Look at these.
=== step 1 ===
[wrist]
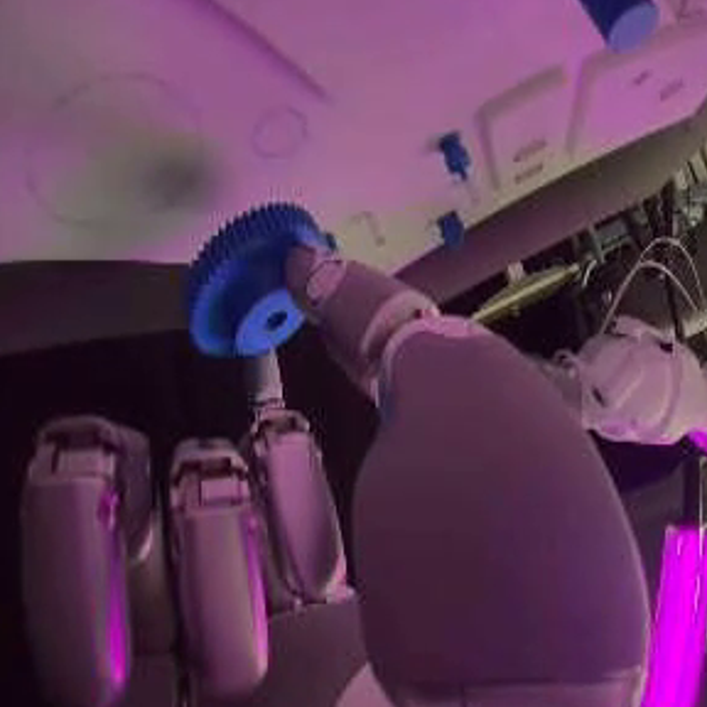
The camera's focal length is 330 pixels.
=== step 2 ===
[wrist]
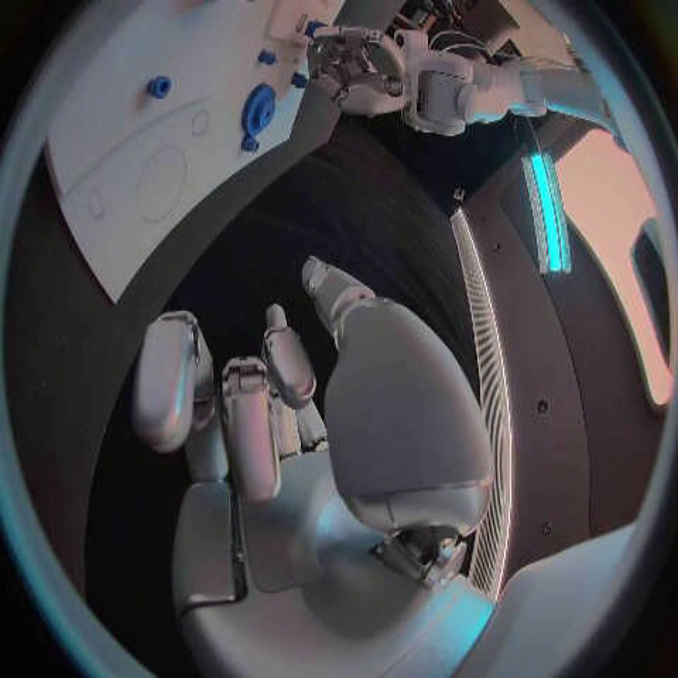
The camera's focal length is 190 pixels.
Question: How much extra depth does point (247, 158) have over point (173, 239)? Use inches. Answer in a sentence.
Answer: It's 2.1 inches farther away.

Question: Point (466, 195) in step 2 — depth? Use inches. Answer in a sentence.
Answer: Its depth is about 87.2 inches.

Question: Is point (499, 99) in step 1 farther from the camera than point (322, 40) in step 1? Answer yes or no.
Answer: Yes

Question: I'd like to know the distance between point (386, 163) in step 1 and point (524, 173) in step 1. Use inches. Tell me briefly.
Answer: Looks like 5.0 inches.

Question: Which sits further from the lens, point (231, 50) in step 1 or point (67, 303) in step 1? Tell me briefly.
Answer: Probably point (67, 303) in step 1.

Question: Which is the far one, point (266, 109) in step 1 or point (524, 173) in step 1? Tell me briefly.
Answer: Farther: point (524, 173) in step 1

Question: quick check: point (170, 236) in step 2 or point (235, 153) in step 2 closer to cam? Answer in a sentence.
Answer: I'd say point (170, 236) in step 2.

